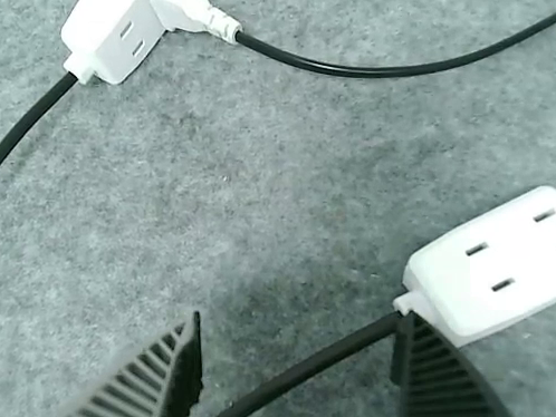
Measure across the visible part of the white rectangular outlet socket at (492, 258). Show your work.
Real size ≈ 2.9 cm
Edges: (472, 219), (523, 319)
Size in pixels = √((523 − 472)² + (319 − 219)²) = 112 px
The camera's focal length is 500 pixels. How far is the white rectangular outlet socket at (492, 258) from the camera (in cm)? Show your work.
Distance from the camera = focal length × real size / size in pixels = 500 × 2.9 / 112 = 12.9 cm
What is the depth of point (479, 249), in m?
0.135
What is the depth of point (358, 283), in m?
0.150
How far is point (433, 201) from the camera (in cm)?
15.2
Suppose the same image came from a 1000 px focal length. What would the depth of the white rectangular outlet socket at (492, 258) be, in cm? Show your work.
Distance from the camera = focal length × real size / size in pixels = 1000 × 2.9 / 112 = 25.9 cm
